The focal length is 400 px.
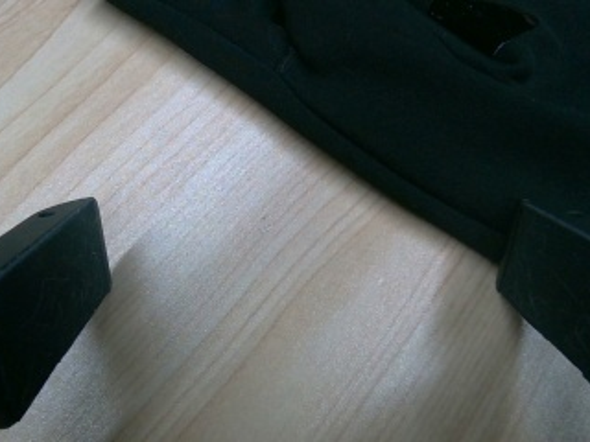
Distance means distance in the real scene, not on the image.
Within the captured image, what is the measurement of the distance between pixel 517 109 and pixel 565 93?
1.8cm

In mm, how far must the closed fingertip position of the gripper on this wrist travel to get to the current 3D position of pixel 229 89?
52

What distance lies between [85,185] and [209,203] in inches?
1.31

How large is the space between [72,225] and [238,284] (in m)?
0.039

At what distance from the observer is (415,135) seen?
3.87 inches

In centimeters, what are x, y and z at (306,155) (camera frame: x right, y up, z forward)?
(0.3, 1.8, 10.9)

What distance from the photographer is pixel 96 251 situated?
78mm

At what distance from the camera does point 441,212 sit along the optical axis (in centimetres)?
9.4

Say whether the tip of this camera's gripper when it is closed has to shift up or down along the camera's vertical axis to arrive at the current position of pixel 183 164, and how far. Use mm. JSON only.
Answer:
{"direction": "up", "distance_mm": 22}

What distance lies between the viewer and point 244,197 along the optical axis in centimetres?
10.3

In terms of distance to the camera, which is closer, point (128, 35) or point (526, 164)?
point (526, 164)

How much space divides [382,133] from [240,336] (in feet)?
0.193

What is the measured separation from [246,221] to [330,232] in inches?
0.84

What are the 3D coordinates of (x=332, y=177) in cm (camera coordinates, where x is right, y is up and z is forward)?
(1.0, 1.1, 10.6)

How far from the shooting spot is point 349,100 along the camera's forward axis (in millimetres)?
101

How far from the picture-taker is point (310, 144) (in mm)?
106

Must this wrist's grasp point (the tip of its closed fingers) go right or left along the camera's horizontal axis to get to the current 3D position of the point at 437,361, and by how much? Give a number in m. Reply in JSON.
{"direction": "right", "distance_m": 0.027}

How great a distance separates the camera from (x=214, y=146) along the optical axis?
10.9cm

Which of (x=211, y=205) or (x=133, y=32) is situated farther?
(x=133, y=32)

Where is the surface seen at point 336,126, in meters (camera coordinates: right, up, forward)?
(0.010, 0.024, 0.100)

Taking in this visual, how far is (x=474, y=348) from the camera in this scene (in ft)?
0.301

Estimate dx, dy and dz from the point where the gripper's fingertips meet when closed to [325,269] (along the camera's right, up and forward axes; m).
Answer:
(0.002, -0.005, -0.016)

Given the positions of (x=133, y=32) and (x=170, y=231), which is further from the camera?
(x=133, y=32)

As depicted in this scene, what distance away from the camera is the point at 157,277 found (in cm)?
9.4

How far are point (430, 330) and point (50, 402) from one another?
0.278 ft
